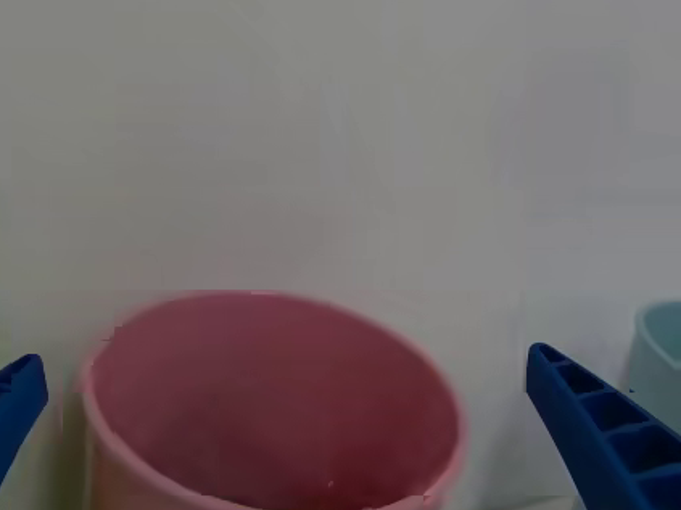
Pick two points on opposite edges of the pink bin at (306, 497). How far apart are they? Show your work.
Physical size ≈ 13.5 cm
Endpoints: (90, 497), (441, 497)
Apparent size = 441 - 90 = 351 px
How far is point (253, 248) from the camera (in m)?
0.354
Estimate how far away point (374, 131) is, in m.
0.359
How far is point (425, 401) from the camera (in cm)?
30.7
